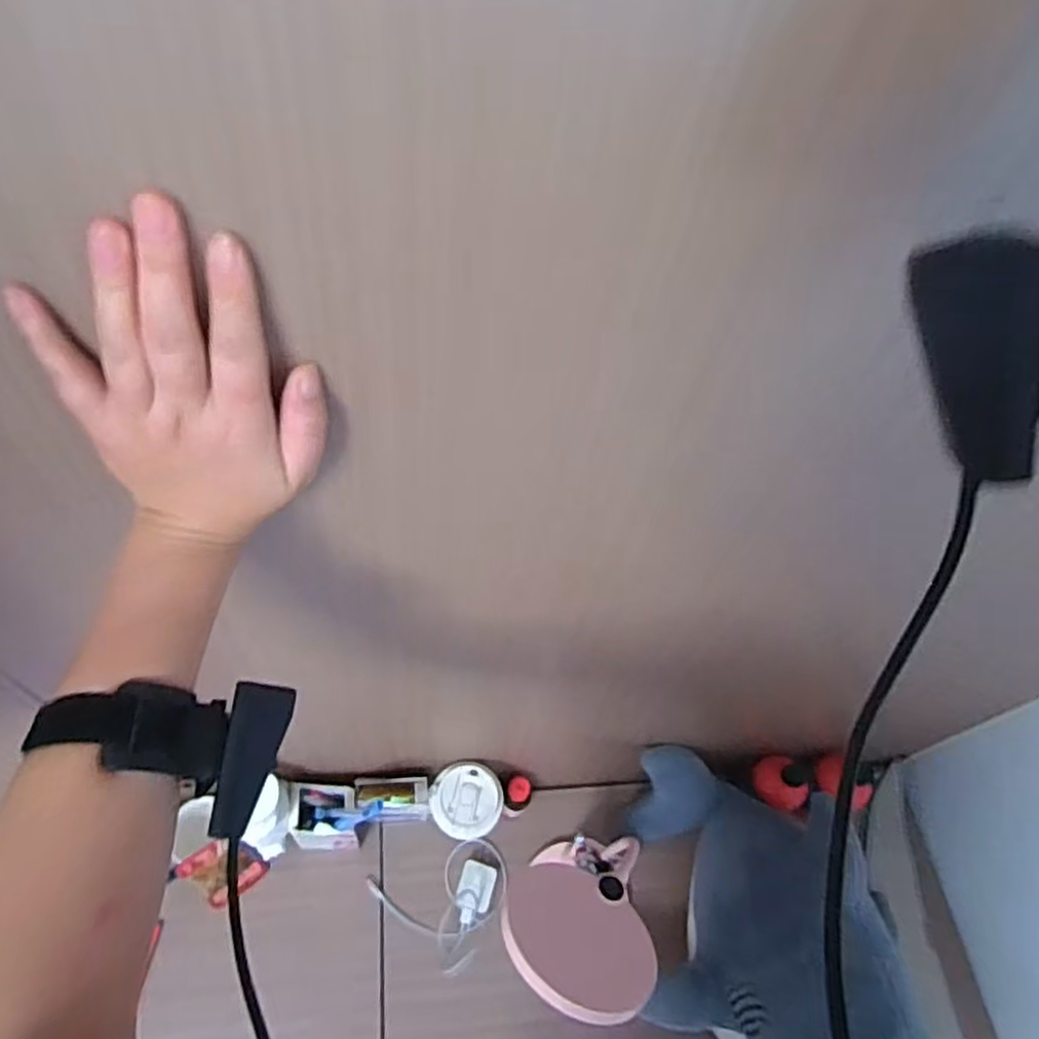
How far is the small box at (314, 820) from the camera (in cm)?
94.1
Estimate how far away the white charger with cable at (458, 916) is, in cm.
98.2
